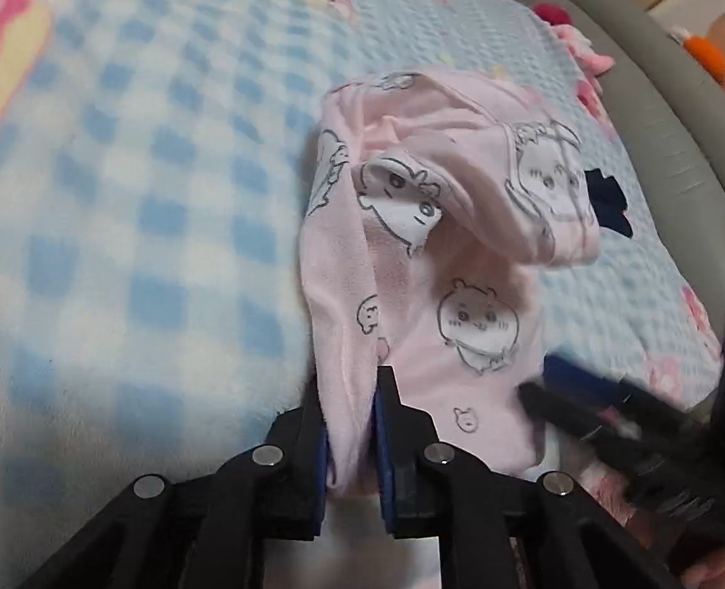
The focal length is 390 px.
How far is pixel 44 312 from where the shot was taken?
6.7cm

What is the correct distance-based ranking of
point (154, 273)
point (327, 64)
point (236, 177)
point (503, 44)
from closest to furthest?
point (154, 273)
point (236, 177)
point (327, 64)
point (503, 44)

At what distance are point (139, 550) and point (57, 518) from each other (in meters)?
0.030

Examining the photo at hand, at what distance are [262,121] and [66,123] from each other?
0.083 m

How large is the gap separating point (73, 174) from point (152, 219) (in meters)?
0.028

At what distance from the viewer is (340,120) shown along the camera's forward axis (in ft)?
0.455

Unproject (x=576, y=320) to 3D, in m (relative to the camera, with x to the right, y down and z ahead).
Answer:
(0.166, 0.022, 0.269)

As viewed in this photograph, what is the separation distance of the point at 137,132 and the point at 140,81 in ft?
0.088

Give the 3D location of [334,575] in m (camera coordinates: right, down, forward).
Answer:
(-0.007, 0.082, 0.092)

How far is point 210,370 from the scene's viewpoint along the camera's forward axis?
0.088 metres

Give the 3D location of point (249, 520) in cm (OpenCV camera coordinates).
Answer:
(-1.9, 4.0, 5.8)

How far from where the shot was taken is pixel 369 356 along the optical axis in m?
0.112

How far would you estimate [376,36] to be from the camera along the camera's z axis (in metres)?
0.289

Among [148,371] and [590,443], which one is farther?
[590,443]

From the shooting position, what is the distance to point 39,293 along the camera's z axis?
67mm

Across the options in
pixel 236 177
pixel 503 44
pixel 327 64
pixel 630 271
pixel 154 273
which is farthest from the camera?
pixel 503 44

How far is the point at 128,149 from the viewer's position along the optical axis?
9.8 cm

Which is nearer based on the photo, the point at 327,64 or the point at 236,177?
the point at 236,177

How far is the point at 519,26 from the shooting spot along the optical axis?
31.69 inches

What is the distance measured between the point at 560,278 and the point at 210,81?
27.3 cm

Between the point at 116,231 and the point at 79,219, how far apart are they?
11 millimetres

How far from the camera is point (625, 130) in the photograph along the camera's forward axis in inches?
32.11

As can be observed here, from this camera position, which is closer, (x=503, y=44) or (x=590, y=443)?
(x=590, y=443)
